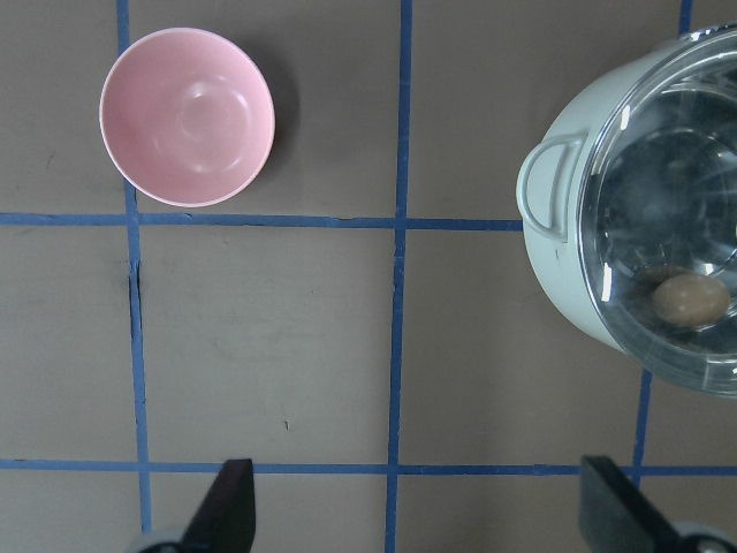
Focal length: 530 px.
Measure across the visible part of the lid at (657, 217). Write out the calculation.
Actual size ≈ 20.2 cm
Opposite edges: (657, 67), (657, 372)
Apparent size = 372 - 67 = 305 px
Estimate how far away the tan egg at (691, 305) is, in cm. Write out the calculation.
Actual size ≈ 4.3 cm
Opposite edges: (691, 273), (691, 325)
Apparent size = 325 - 273 = 52 px
Distance = focal length · actual size / apparent size = 530 · 4.3 / 52 = 43.8 cm
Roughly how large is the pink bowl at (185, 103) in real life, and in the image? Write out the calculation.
Actual size ≈ 13.4 cm
Opposite edges: (186, 29), (186, 206)
Apparent size = 206 - 29 = 177 px
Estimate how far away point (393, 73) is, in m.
0.462
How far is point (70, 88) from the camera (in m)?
0.459
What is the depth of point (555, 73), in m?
0.464
